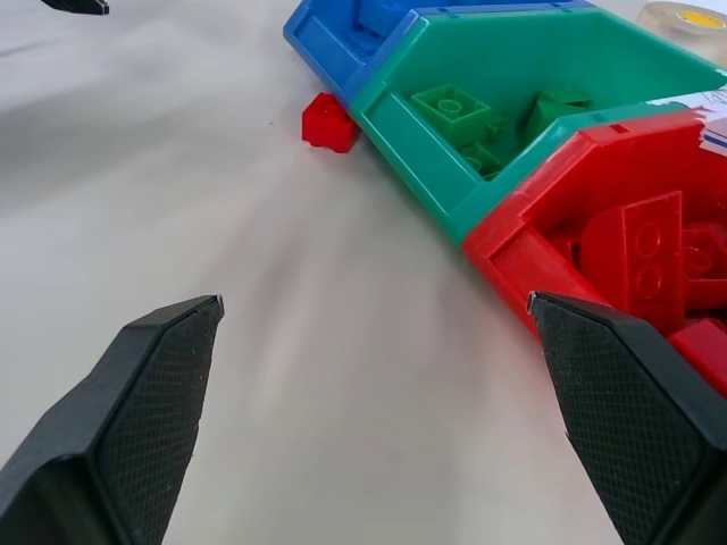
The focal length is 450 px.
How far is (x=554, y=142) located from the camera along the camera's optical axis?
0.181 metres

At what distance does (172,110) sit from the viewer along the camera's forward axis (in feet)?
0.954

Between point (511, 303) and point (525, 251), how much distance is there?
0.022 m

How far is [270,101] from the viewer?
31.1 centimetres

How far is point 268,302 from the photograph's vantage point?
0.649ft

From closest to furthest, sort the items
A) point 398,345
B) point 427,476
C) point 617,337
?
point 617,337, point 427,476, point 398,345

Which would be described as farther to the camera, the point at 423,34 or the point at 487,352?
the point at 423,34

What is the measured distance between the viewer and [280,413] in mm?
165

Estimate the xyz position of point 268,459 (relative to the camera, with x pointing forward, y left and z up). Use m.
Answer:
(0.153, 0.031, -0.065)

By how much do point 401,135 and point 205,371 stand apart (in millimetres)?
177

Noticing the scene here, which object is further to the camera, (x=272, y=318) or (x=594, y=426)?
(x=272, y=318)

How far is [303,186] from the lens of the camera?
0.253 metres

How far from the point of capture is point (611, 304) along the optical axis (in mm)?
166

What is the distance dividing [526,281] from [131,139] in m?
0.236

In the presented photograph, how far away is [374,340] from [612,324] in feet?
0.409

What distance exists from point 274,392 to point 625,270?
137 millimetres

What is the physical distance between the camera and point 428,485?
0.154 m

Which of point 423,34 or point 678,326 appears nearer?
point 678,326

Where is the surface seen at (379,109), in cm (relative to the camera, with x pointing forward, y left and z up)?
(24.7, -1.2, 8.9)

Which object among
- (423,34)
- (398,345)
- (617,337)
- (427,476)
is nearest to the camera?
(617,337)

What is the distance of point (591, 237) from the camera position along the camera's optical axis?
0.554 feet

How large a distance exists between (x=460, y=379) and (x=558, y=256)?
0.063 m

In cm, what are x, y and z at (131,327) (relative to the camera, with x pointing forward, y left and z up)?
(7.4, 3.8, -0.9)
